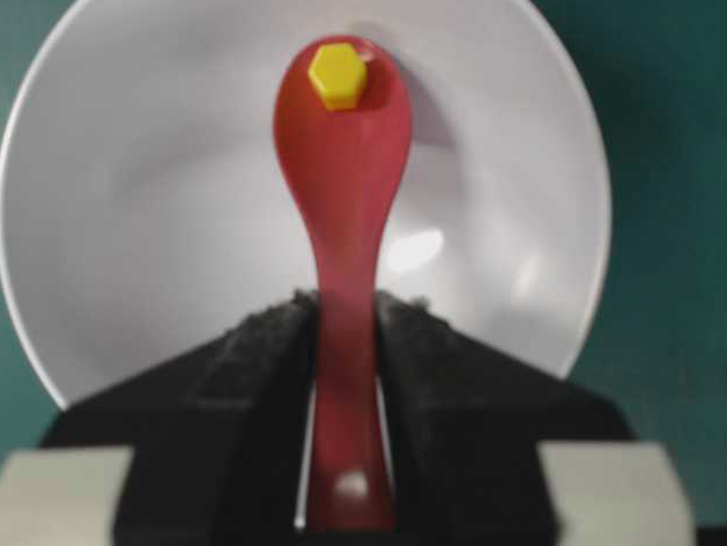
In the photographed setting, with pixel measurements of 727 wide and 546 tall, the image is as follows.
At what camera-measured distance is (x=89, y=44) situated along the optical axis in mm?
195

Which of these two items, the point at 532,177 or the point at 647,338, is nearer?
the point at 532,177

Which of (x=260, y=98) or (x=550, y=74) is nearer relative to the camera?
(x=550, y=74)

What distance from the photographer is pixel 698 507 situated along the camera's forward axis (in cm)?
24.6

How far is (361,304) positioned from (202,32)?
0.096 meters

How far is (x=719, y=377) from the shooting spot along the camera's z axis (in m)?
0.244

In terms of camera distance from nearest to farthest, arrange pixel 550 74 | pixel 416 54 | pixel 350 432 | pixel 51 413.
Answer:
pixel 350 432, pixel 550 74, pixel 416 54, pixel 51 413

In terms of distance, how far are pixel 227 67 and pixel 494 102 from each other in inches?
3.10

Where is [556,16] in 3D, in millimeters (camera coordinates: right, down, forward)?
(62, -82, 243)

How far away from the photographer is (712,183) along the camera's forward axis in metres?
0.242

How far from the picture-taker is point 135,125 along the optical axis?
218 millimetres

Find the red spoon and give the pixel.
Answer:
(341, 193)

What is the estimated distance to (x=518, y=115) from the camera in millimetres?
198

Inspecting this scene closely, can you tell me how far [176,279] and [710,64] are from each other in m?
0.182

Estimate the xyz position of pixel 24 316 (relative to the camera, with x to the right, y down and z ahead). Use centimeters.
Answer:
(-8.9, 1.1, 19.6)

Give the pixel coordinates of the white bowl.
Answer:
[132, 228]

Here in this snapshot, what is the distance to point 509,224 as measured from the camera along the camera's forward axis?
0.205 m

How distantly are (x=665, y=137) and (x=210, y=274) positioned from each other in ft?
0.499

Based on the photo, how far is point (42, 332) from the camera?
199 mm
